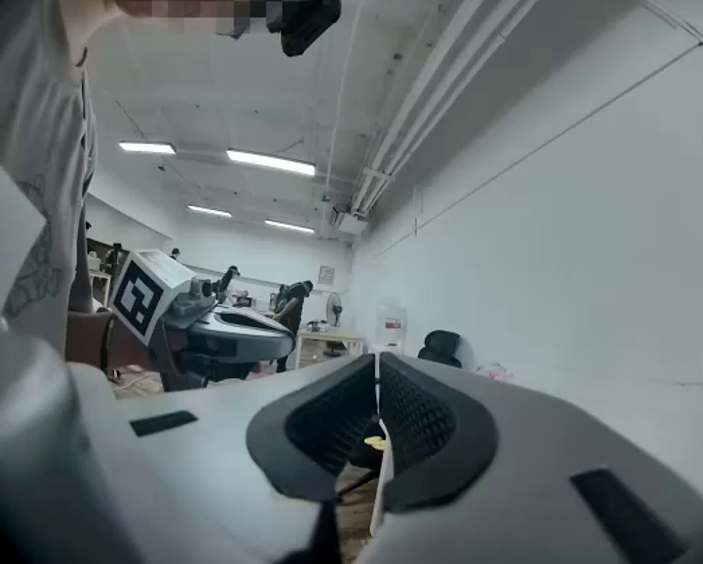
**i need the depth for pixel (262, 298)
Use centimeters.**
596.0 centimeters.

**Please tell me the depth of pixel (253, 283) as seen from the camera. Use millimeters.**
5938 millimeters.

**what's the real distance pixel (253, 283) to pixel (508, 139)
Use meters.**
6.479 meters.

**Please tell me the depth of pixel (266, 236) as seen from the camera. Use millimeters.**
6029 millimeters.

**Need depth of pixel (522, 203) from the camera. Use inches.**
30.7 inches.

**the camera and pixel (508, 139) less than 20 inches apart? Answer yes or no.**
No.

